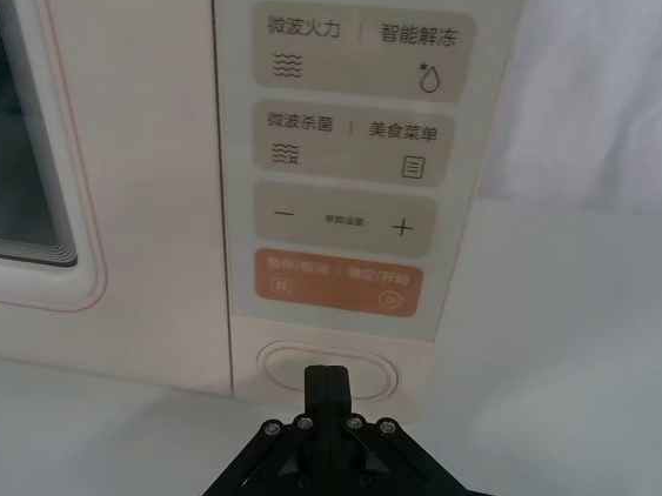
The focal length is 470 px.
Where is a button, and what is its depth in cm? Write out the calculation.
Position in the image: (348, 220)
Edges: (256, 208), (433, 229)
Size in the image = √((433 − 256)² + (229 − 208)²) = 178 px
Actual size ≈ 5.7 cm
Distance from the camera = focal length × actual size ÷ size in the image = 470 × 5.7 ÷ 178 = 15.1 cm
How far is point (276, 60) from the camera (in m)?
0.128
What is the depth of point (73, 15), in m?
0.131
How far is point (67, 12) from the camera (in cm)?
13.1
